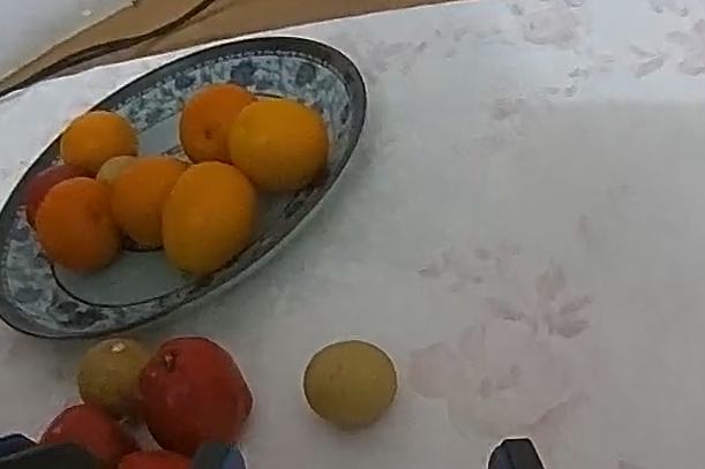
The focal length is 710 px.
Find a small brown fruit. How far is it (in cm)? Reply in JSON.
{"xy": [346, 378], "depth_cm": 18.3}
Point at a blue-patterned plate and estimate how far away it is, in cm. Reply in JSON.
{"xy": [45, 300], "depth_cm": 26.0}
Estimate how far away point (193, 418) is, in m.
0.180
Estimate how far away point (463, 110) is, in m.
0.270
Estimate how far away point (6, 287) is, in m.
0.263
